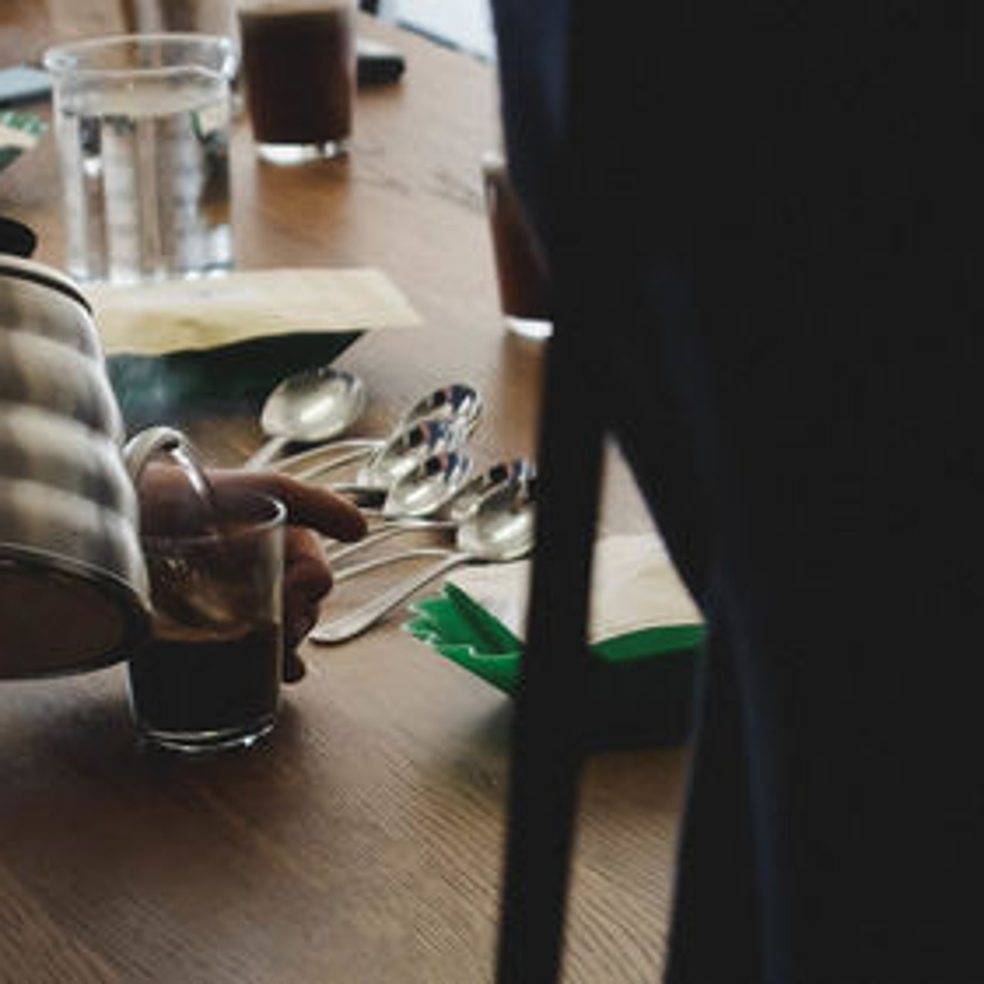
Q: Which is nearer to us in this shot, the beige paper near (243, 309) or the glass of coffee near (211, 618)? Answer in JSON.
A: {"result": "glass of coffee"}
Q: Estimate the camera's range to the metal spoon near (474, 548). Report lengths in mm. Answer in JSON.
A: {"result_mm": 1389}
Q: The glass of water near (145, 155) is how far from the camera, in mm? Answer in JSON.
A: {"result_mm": 1763}
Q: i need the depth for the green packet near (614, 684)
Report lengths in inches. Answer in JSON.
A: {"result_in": 48.0}
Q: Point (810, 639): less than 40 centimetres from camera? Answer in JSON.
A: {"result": false}
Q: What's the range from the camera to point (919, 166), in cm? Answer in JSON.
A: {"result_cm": 78.7}
